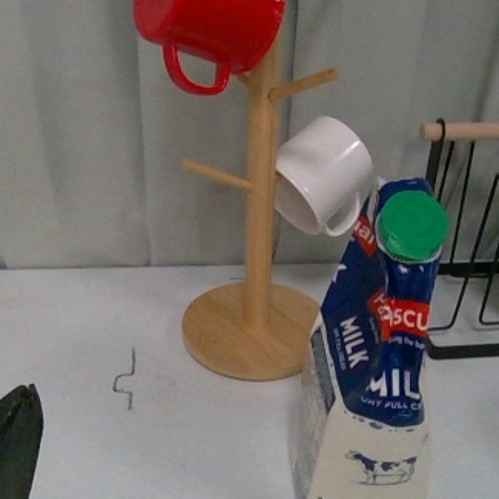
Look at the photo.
Query: Within 1.3 centimetres, is the end effector aimed at the cup at pixel column 209, row 0? Return JSON.
Result: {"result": false}
Query: Project the fingertip-to-cup at pixel column 209, row 0 vector onto the approach axis: how long is it? (Unit: centimeters) Return JSON.
Result: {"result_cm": 28.2}
